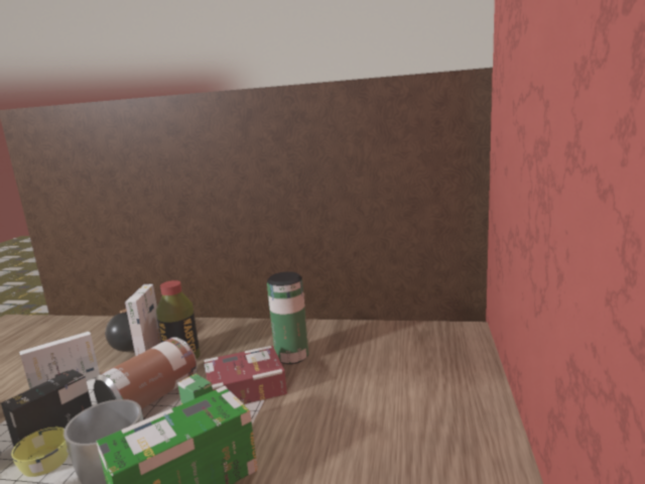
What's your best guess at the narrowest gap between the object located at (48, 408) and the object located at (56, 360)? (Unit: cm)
7.6

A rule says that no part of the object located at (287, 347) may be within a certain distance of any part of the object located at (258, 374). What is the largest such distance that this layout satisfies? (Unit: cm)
1.1

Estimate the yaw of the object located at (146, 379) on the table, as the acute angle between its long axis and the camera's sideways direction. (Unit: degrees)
55

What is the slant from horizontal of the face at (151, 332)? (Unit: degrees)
90

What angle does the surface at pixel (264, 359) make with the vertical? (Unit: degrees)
90

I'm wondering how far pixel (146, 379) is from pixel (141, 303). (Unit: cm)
13.0

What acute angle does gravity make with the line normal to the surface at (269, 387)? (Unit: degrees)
90

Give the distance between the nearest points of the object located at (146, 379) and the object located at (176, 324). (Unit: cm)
1.8

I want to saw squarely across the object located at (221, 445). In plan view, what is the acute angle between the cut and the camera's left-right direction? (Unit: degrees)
54

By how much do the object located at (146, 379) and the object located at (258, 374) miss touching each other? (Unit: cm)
1.1

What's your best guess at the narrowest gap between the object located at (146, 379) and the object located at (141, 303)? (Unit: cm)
1.9

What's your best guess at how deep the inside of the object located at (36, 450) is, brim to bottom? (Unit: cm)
2.2

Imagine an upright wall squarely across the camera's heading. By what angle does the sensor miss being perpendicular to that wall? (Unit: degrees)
75

